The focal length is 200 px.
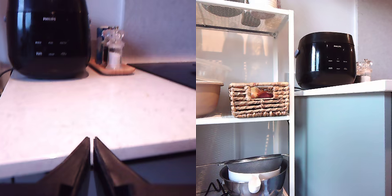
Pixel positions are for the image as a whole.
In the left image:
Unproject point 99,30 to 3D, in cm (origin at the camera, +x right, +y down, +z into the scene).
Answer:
(0.6, -25.8, 77.6)

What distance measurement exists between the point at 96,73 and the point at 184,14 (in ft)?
1.862

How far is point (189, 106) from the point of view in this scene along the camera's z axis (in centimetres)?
39.4

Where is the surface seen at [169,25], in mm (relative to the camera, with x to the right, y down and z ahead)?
(320, -327, 943)

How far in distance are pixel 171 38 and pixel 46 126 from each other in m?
0.851

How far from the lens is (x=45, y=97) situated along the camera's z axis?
0.423 m

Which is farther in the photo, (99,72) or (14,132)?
(99,72)

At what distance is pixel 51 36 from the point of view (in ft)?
1.647

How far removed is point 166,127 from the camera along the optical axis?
30.7cm

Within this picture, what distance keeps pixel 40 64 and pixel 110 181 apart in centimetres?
48.3

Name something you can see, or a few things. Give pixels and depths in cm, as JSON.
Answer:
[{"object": "counter", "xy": [89, 113], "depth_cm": 34.6}, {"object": "grinder", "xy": [114, 47], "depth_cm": 65.0}, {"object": "black cooker", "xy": [48, 35], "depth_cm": 49.9}]

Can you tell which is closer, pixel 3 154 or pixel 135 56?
pixel 3 154

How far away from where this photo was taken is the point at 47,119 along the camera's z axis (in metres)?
0.320

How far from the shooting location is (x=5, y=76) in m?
0.749

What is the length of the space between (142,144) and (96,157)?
0.165 m

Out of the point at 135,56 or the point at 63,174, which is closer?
the point at 63,174

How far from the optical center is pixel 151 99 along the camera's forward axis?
0.427 metres

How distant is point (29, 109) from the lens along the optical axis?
0.359 meters
